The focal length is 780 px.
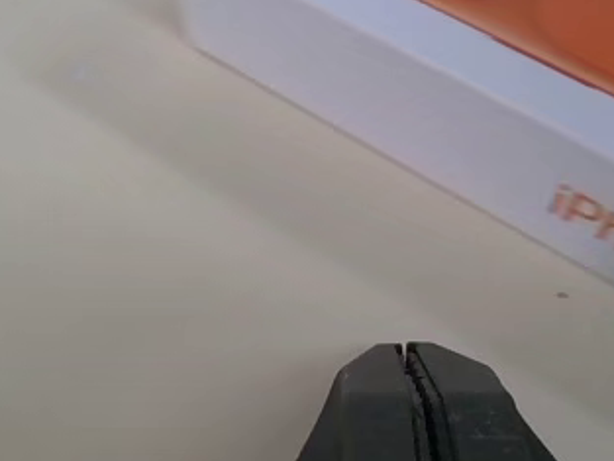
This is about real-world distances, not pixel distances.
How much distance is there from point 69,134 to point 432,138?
5.6cm

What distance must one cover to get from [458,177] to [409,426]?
0.053 metres

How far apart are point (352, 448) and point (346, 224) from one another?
0.050 m

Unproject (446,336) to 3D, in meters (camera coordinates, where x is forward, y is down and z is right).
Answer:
(0.104, 0.015, 0.019)

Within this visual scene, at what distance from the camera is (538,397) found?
0.100m

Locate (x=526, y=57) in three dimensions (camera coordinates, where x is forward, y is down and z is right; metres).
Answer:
(0.103, -0.023, 0.029)

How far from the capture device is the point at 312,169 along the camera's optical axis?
4.71 inches

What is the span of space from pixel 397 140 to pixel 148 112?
0.130ft

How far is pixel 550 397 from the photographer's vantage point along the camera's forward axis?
100 millimetres

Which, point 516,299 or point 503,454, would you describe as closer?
point 503,454

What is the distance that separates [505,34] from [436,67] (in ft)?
0.035

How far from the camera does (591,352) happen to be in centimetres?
10.4

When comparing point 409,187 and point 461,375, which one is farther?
point 409,187

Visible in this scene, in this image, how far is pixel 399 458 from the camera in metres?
0.067

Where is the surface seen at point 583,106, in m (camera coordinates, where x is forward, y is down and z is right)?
(0.099, -0.016, 0.035)

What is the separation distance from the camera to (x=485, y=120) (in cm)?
10.4

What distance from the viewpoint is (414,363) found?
0.277ft

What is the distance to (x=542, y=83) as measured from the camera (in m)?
0.101

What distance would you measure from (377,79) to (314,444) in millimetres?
57

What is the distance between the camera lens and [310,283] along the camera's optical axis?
0.357 feet

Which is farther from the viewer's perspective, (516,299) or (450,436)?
(516,299)
